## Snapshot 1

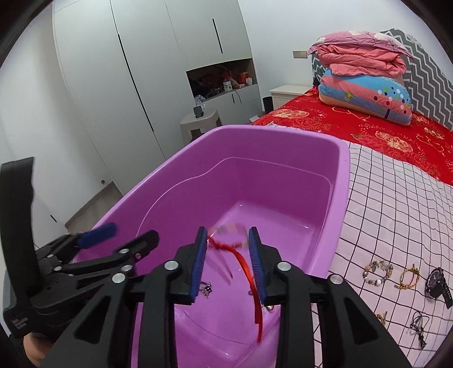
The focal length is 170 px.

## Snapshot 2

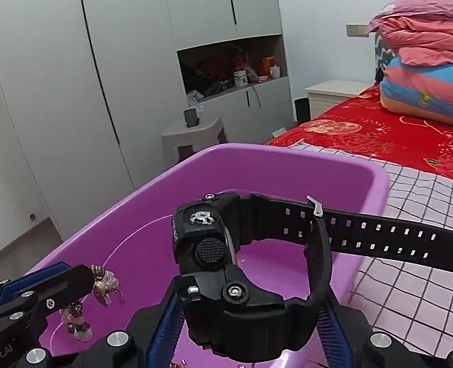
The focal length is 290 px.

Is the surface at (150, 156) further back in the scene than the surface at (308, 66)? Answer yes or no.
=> no
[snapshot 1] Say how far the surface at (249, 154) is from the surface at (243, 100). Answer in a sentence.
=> The direct distance between the surface at (249, 154) and the surface at (243, 100) works out to 1.95 meters.
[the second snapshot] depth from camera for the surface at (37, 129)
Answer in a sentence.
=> Looking through the camera, the surface at (37, 129) is about 1.21 meters away.
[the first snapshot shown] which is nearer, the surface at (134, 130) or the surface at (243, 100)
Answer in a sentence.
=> Of the surface at (134, 130) and the surface at (243, 100), the lower depth value goes to the surface at (134, 130).
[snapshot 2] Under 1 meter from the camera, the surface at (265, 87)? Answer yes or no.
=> no
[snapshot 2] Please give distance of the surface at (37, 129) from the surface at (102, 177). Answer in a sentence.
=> Going straight from the surface at (37, 129) to the surface at (102, 177) covers 0.47 meters.
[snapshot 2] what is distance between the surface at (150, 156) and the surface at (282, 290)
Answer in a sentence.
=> A straight line from the surface at (150, 156) to the surface at (282, 290) would be 1.46 meters long.
